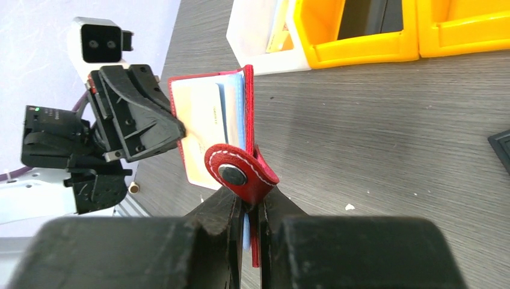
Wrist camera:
Distance the end effector must still advance to draw even with the tan credit card at (x=197, y=102)? Report lengths in inches. Number only. -> 3.0
How far sideways must you move the gripper to be aligned with the tan credit card at (x=197, y=102)? Report lengths in inches. -> 1.7 to the left
